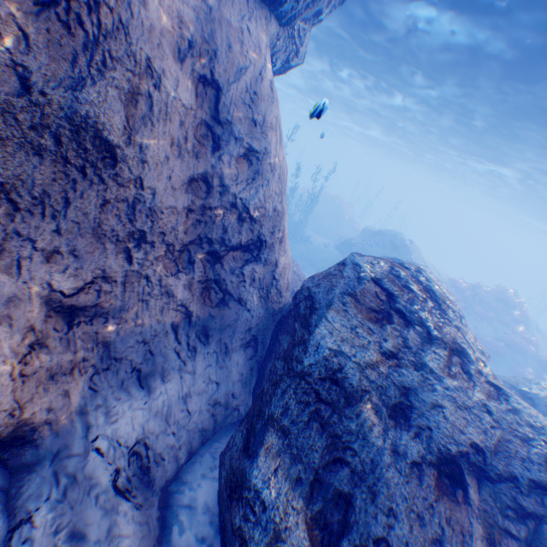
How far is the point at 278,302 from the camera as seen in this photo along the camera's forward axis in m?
6.43

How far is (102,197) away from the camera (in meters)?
3.48

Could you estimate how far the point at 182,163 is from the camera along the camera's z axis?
171 inches

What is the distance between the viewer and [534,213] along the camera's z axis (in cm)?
3378

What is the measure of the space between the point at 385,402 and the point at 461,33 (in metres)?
13.1

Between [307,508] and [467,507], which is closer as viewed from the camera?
[307,508]

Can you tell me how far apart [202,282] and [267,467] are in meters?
3.16

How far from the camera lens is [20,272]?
2.94m

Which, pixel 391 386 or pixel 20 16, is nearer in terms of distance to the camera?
pixel 20 16

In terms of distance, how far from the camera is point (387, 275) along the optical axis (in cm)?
550

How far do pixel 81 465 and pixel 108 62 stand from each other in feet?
15.2

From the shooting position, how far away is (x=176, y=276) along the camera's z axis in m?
4.80

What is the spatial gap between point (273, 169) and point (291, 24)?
3.47 m

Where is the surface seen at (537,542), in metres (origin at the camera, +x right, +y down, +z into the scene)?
(3.86, 3.94, 4.01)

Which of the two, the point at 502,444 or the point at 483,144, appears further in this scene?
the point at 483,144

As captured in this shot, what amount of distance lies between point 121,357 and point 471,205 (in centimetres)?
6794

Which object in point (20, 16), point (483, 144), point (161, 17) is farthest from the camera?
point (483, 144)

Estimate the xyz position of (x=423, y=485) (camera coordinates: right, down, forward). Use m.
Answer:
(2.03, 2.87, 3.70)

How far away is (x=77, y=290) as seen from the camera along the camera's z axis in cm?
344

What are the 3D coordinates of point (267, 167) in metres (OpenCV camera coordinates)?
(-0.11, -2.18, 5.61)

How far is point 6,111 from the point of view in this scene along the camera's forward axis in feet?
8.14

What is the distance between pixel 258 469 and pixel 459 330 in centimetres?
460

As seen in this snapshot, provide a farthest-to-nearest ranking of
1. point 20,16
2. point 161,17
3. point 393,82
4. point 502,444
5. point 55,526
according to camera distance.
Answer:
point 393,82 > point 502,444 > point 161,17 > point 55,526 > point 20,16
